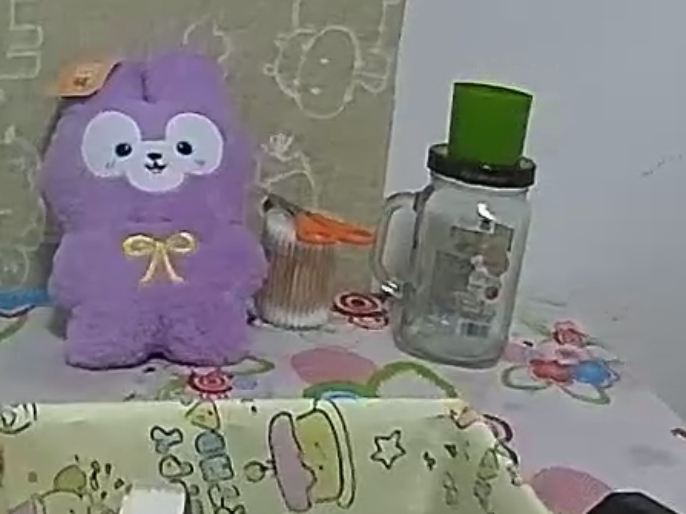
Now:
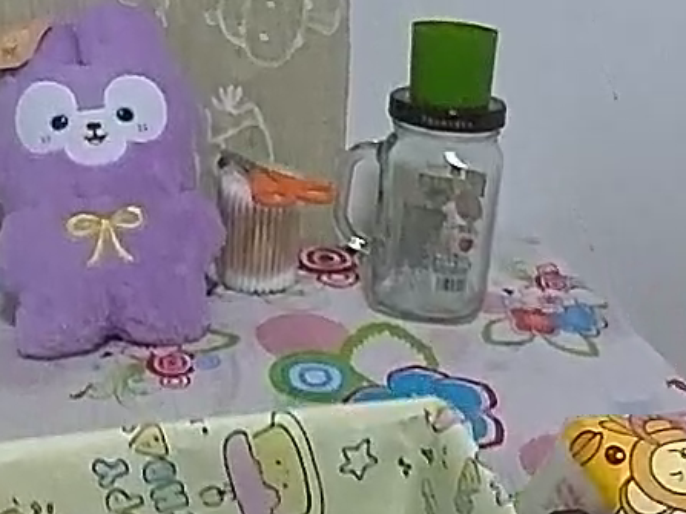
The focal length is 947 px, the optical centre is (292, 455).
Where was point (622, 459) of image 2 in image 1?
moved
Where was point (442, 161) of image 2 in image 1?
[474, 214]
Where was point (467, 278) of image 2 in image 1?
[490, 325]
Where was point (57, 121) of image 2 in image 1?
[121, 149]
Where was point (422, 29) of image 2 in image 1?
[463, 90]
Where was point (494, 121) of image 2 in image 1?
[524, 180]
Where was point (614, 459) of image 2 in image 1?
moved
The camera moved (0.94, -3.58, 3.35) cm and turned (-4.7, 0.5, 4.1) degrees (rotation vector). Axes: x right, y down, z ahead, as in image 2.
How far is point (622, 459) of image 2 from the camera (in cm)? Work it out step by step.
In image 1: it moved, so can't triangulate
Depth ≈ 12.8 cm
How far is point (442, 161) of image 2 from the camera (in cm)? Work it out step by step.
In image 1: (474, 214)
Lens distortion: too large to triangulate
Depth ≈ 53.9 cm
